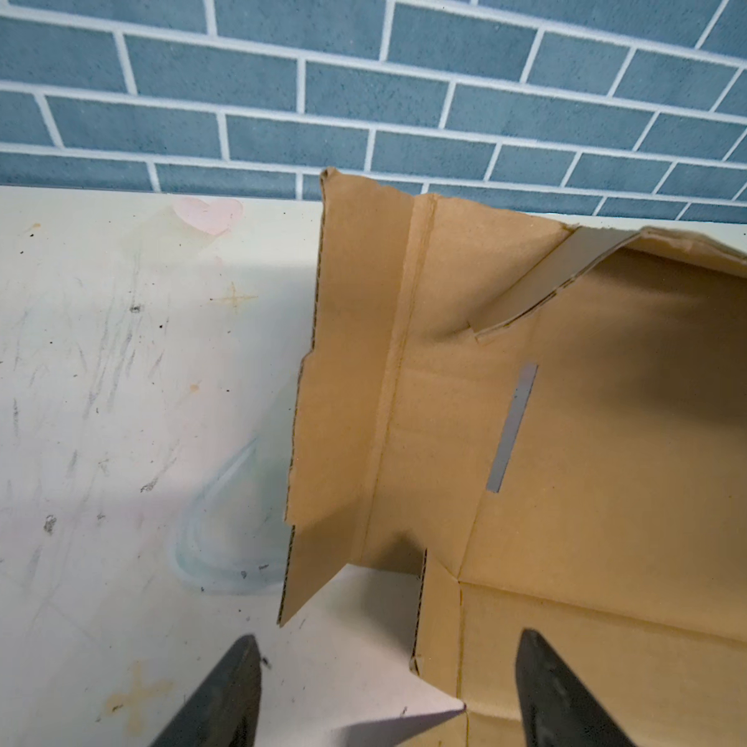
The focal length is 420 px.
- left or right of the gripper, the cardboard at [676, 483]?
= right
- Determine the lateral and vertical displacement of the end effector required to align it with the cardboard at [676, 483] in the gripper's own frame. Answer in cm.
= 12.9 right; 2.2 down
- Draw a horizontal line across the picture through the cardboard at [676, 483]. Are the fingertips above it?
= no
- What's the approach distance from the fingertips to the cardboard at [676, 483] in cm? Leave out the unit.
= 8.7
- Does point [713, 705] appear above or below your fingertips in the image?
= below
